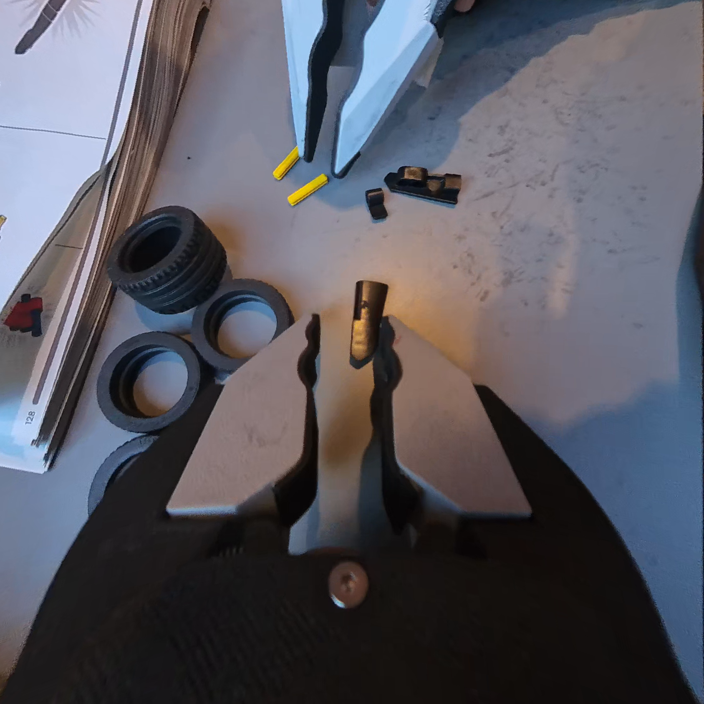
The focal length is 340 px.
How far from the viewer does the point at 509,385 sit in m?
0.153

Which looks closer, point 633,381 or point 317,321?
point 317,321

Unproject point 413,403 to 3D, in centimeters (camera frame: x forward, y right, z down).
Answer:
(8.8, 1.6, 1.3)

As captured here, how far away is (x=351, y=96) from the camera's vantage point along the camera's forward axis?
14.0cm

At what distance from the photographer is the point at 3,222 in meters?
0.149

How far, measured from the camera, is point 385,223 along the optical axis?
17.1cm

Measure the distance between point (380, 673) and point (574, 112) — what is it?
10.01 inches

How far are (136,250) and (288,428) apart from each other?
0.390ft

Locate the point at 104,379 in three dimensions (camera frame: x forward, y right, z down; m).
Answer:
(0.138, -0.101, 0.011)

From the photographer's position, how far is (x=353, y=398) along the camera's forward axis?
0.496 feet

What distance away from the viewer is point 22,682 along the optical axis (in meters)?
0.044

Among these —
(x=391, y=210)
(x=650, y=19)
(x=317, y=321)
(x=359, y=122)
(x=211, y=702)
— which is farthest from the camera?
(x=650, y=19)

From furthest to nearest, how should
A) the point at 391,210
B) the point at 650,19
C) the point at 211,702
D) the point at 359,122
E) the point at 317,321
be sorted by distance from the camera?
1. the point at 650,19
2. the point at 391,210
3. the point at 359,122
4. the point at 317,321
5. the point at 211,702

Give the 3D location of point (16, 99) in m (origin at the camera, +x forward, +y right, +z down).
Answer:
(0.155, -0.156, -0.118)

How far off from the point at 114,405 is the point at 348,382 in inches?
3.77

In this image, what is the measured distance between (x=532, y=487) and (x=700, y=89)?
26.8cm

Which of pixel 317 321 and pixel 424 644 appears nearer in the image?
pixel 424 644

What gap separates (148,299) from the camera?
0.135 meters

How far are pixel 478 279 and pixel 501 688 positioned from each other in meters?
0.152

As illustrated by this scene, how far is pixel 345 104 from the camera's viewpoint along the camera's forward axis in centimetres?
14.2

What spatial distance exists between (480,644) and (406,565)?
13 millimetres

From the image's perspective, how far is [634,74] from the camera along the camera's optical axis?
191 millimetres

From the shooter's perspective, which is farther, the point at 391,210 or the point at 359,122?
the point at 391,210
